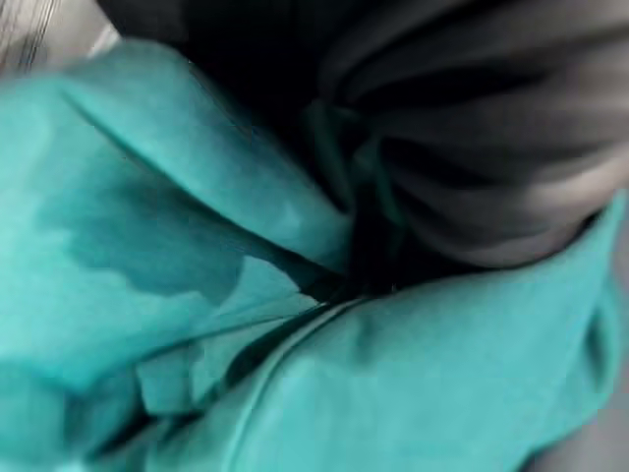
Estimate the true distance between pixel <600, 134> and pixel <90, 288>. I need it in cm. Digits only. 11.0
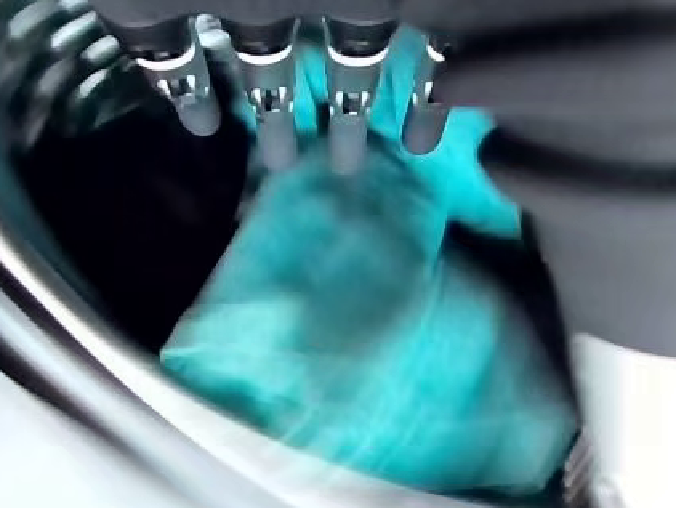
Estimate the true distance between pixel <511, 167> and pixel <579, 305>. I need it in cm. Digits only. 3.1
